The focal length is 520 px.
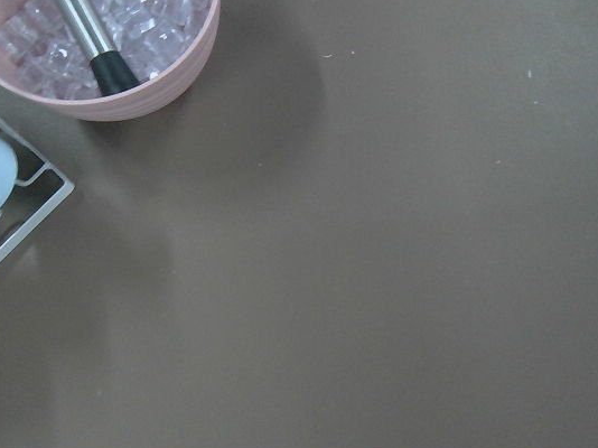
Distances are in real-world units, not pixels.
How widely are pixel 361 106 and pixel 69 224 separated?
26.3cm

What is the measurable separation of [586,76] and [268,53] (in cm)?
27.8

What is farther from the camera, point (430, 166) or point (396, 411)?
point (430, 166)

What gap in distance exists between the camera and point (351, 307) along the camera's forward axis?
41.0 cm

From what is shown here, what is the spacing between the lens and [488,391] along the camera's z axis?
39.5 centimetres

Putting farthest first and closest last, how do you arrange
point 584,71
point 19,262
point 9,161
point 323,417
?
point 584,71
point 19,262
point 323,417
point 9,161

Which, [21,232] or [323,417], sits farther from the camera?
[21,232]

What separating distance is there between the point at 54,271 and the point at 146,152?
0.122m

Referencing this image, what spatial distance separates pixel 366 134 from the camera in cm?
44.4

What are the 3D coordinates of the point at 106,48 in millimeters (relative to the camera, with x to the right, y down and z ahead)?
(-141, -129, 384)

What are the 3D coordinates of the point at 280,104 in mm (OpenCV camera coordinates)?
(-16, -103, 451)

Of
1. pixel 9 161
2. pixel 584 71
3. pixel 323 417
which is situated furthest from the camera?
pixel 584 71

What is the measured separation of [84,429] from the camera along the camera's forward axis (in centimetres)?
38.9

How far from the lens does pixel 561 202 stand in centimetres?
43.0

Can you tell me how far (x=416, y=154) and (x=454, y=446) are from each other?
0.759 ft

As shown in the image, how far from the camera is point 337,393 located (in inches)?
15.55

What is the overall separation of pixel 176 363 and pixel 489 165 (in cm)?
30.1

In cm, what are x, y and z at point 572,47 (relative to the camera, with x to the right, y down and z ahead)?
(24.1, -15.5, 46.4)

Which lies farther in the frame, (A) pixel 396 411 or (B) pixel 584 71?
(B) pixel 584 71

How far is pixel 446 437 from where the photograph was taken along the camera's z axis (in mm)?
387

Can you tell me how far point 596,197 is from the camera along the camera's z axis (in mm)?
431

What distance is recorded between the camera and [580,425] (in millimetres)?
389

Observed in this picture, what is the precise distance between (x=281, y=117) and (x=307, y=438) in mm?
261
